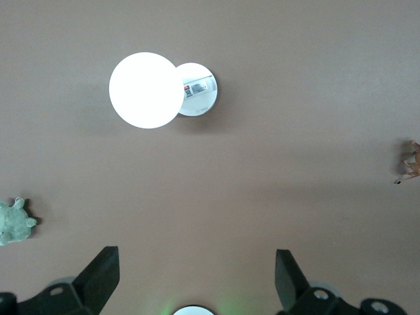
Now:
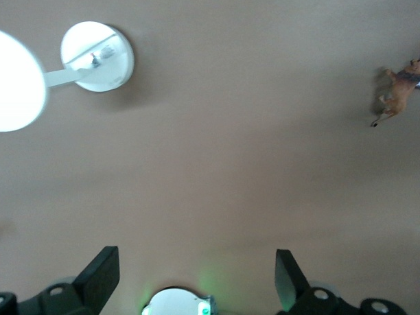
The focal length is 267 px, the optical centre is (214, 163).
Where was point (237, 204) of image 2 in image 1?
[272, 232]
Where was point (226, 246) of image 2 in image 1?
[255, 271]
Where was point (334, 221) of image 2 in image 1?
[355, 263]
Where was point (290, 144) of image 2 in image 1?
[327, 187]
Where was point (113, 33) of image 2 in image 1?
[210, 74]
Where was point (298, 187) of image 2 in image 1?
[328, 225]
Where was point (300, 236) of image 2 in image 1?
[322, 273]
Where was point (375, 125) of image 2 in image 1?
[399, 182]
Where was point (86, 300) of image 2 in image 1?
on the gripper
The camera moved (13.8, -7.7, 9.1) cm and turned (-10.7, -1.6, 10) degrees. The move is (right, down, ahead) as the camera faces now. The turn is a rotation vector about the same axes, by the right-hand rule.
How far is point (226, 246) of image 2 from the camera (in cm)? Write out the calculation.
In image 1: (255, 271)
Lens distortion: small
With the camera's turn undone = (255, 271) rotated by (10.7, 1.6, -10) degrees = (273, 208)
Shift in x = 273 − 226 = 47 px
Pixels from centre = 273 − 214 = 59 px
Depth = (focal length × move right − pixels from centre × move ahead) / shift = (267 × 13.8 − 59 × 9.1) / 47 = (3684.6 − 536.9) / 47 = 3147.7 / 47 = 67.0 cm
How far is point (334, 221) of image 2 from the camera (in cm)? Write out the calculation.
In image 1: (355, 263)
Lens distortion: small
With the camera's turn undone = (355, 263) rotated by (10.7, 1.6, -10) degrees = (369, 185)
Shift in y = 185 − 221 = -36 px
Pixels from centre = 185 − 163 = 22 px
Depth = (focal length × move down − pixels from centre × move ahead) / shift = (267 × (-7.7) − 22 × 9.1) / (-36) = (-2055.9 − 200.2) / (-36) = -2256.1 / (-36) = 62.7 cm
